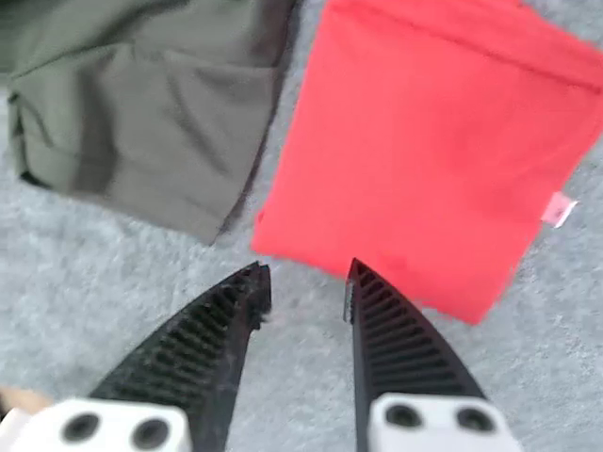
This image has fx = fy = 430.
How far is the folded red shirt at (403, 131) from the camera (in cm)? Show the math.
Actual span ≈ 14.3 cm
Edge pixels: (299, 97), (562, 184)
Span in the image = √((562 − 299)² + (184 − 97)²) = 277 px
Distance = focal length × actual span / span in the image = 430 × 14.3 / 277 = 22.2 cm
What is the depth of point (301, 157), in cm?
22.2
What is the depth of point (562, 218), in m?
0.211
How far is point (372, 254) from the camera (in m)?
0.240
